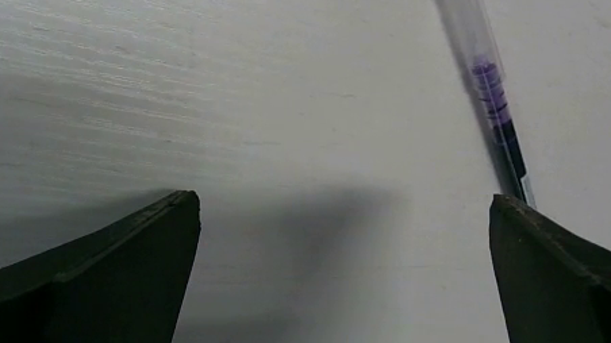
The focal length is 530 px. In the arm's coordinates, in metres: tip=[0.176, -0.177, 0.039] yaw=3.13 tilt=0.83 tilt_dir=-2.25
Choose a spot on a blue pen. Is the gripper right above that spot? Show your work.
Blue pen: pixel (458, 4)
Spot straight below the gripper: (295, 177)
Offset right in the picture ~ 0.064 m
Offset up in the picture ~ 0.054 m
Picture right, in the arm's axes = (cos(yaw), sin(yaw)) = (cos(3.13), sin(3.13)) = (-1.000, 0.012)
Picture up, in the arm's axes = (-sin(yaw), cos(yaw)) = (-0.012, -1.000)
Move = offset right * picture right + offset up * picture up = 0.064 * (-1.000, 0.012) + 0.054 * (-0.012, -1.000) = (-0.065, -0.053) m
Target = tip + move = (0.176, -0.177) + (-0.065, -0.053) = (0.111, -0.230) m
Distance to move = sqrt((-0.065)**2 + (-0.053)**2) = 0.084 m
Lined up (within 0.02 m)? 0.084 >= 0.02, so no
